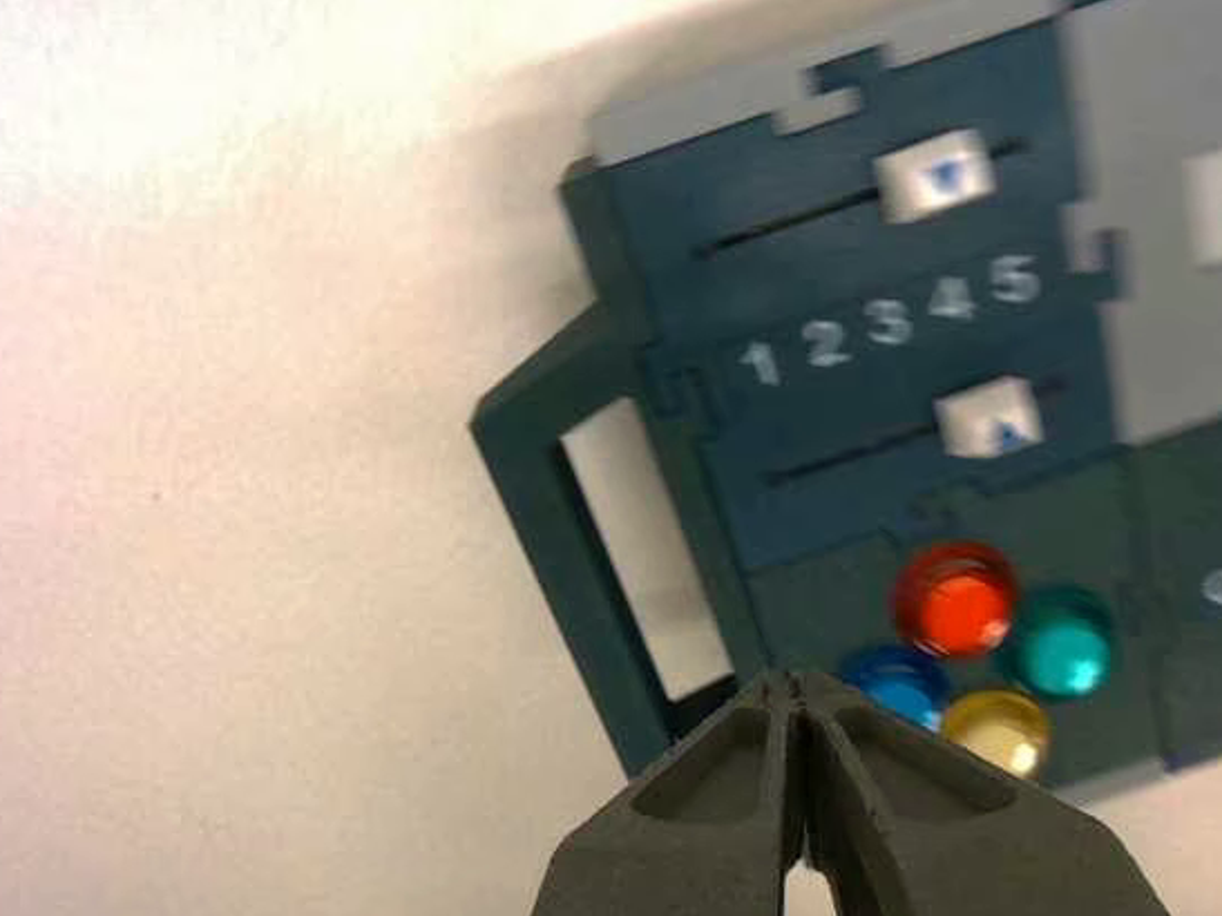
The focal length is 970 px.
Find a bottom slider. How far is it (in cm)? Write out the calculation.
Position in the image: (988, 418)
Edges: (942, 435), (1038, 405)
Apparent span = √((1038 - 942)² + (435 - 405)²) = 101 px
Physical span ≈ 2.5 cm
Distance = focal length × physical span / apparent span = 970 × 2.5 / 101 = 24.0 cm
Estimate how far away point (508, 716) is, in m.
0.348
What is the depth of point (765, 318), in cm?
21.4
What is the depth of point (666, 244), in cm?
20.5
